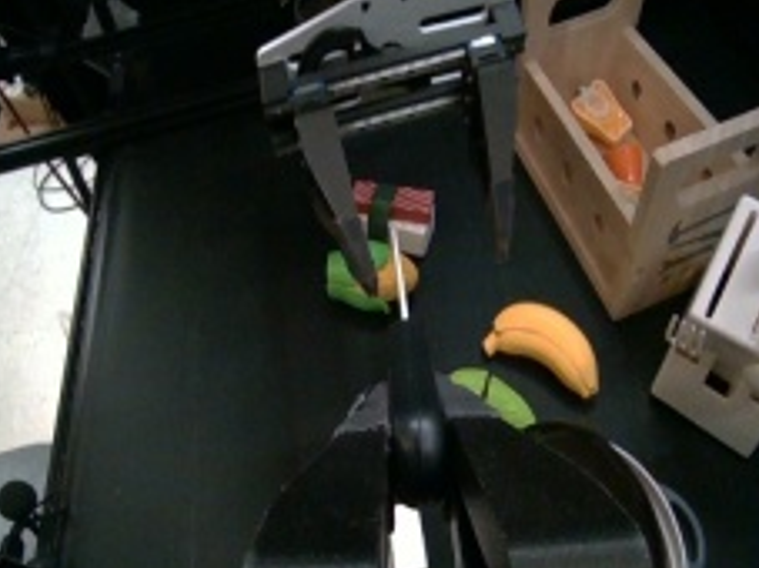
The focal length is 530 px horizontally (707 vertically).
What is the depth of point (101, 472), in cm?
44.9
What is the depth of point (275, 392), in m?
0.473
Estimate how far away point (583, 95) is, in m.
0.554
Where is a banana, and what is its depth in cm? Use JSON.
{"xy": [543, 332], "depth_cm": 44.6}
